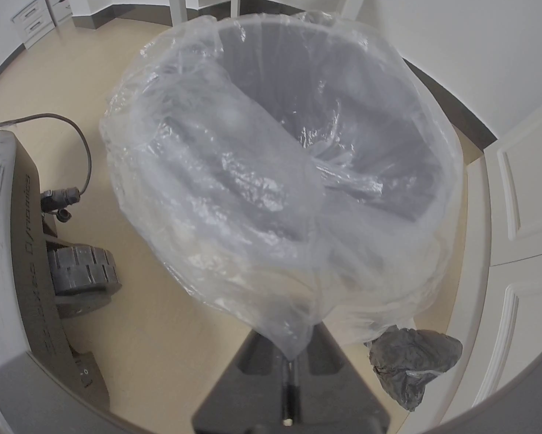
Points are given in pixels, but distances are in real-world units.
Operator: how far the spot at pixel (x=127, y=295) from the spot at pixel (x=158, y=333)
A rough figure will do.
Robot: Approximately 8 centimetres.
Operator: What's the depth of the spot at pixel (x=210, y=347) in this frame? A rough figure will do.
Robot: Approximately 25 centimetres.
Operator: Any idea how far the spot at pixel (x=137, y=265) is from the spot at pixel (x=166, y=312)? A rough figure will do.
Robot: Approximately 9 centimetres.
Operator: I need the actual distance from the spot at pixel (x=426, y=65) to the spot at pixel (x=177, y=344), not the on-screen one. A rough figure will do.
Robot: Approximately 101 centimetres.
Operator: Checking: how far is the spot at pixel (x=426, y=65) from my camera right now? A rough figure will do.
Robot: Approximately 41 centimetres.
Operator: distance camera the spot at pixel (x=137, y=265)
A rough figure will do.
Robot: Approximately 28 centimetres.
